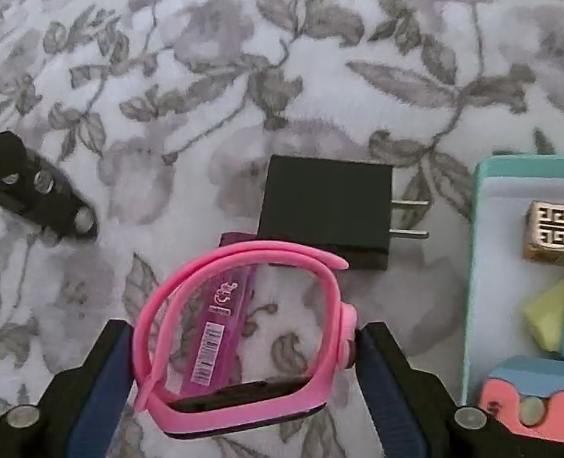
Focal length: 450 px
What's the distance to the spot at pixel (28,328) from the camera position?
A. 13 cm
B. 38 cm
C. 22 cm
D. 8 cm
C
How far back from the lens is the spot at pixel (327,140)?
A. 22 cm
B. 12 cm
A
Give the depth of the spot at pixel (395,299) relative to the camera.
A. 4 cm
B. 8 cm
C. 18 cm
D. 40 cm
C
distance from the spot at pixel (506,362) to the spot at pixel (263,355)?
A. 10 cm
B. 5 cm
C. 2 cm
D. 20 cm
A
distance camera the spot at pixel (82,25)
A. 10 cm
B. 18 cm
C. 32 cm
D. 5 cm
C
